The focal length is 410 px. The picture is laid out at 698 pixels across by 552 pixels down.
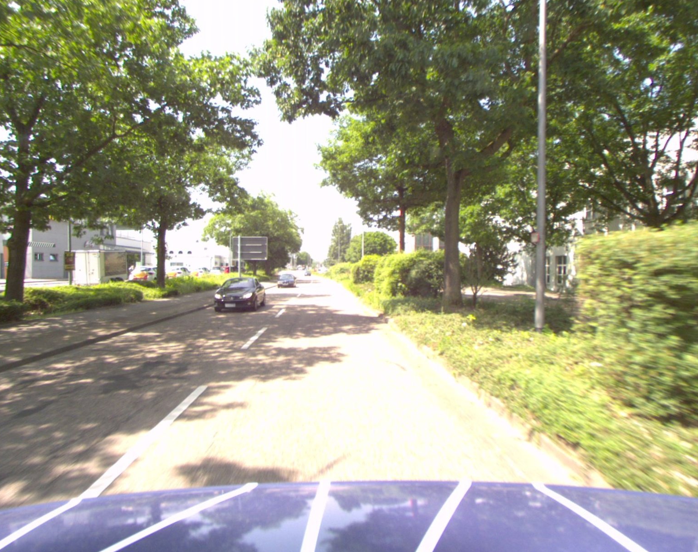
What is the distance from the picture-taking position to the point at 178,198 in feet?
67.2

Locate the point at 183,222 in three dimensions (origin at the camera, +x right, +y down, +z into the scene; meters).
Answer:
(-10.61, -3.42, 25.82)

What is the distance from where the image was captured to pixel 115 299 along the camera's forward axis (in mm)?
16026

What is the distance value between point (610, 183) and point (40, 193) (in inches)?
1015

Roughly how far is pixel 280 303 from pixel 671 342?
1953cm

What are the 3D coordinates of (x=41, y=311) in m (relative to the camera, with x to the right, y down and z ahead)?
(-11.24, 1.28, 14.44)

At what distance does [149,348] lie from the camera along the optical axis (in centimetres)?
923

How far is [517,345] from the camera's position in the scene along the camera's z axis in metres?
7.89

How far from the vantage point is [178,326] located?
505 inches

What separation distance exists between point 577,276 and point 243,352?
251 inches

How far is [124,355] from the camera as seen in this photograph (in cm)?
851

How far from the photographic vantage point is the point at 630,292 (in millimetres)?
3283

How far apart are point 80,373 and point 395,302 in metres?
9.51

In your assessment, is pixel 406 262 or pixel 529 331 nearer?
pixel 529 331

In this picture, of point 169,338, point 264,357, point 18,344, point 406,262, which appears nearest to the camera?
point 264,357

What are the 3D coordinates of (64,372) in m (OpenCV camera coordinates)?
(-5.05, 1.69, 7.03)

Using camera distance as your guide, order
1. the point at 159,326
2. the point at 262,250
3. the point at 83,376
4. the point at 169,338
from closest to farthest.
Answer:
1. the point at 83,376
2. the point at 169,338
3. the point at 159,326
4. the point at 262,250

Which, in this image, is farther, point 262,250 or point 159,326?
point 262,250

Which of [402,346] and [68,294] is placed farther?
[68,294]

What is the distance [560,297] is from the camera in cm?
916

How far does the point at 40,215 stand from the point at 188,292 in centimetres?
1165

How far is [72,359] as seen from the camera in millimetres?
7983

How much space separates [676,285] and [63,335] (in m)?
11.9
